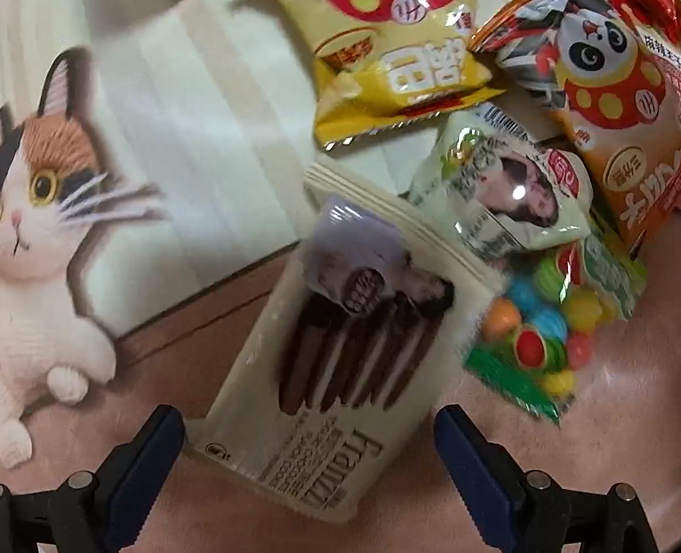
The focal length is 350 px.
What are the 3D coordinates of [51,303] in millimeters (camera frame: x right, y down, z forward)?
(-99, 7, 92)

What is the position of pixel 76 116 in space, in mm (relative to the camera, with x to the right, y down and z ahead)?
(-88, -58, 87)

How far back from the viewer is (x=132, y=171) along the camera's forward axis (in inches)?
3.52

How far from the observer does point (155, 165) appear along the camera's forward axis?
8.9 cm

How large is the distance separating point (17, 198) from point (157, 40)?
0.075 m

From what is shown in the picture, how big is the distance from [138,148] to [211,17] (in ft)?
0.155

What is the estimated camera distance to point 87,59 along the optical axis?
0.274 feet

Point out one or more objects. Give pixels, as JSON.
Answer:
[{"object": "yellow panda bag", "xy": [389, 23]}, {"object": "pale green pack", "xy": [507, 192]}]

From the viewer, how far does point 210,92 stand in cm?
8.7

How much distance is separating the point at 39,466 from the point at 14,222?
0.383 feet

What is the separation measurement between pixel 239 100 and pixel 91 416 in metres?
0.121

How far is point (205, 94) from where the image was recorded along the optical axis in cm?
8.7

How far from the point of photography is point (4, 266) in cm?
8.8

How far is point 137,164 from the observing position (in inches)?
3.51

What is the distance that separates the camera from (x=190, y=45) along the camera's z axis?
83 millimetres
